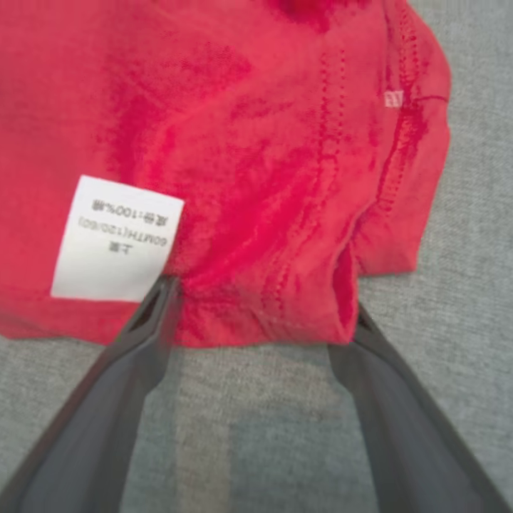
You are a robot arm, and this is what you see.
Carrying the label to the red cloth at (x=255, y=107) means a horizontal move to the right in the frame.
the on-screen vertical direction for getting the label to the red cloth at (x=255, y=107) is up
